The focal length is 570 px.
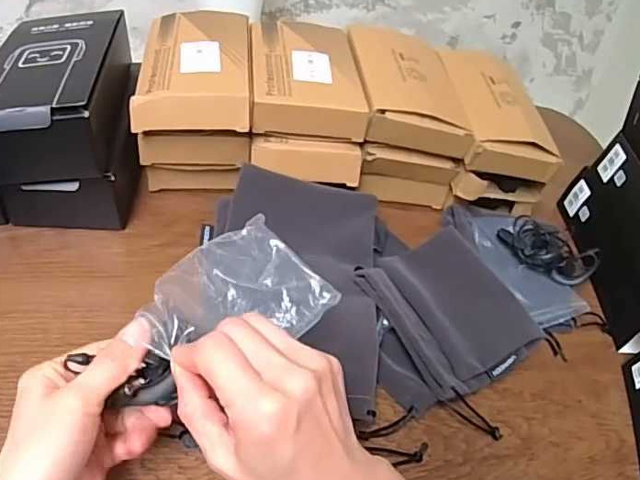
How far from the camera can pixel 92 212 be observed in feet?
1.372

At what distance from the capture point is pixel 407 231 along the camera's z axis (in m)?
0.494

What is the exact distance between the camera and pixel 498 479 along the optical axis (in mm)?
355

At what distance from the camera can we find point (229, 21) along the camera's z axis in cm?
47.3

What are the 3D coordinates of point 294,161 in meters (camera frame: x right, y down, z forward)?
(-0.018, -0.062, 0.442)

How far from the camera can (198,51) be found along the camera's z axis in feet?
1.415

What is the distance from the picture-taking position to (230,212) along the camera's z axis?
432 mm

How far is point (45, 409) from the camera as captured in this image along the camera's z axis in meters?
0.234

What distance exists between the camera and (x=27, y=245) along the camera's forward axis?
42.0 centimetres

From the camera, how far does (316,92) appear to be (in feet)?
1.420

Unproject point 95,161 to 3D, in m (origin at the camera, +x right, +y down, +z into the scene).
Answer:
(-0.159, -0.061, 0.384)
